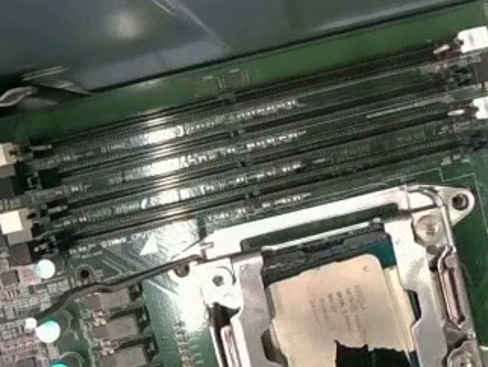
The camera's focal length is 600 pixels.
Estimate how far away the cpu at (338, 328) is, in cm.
19.4
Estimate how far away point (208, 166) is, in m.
0.196
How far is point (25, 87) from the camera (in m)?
0.176
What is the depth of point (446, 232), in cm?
19.5
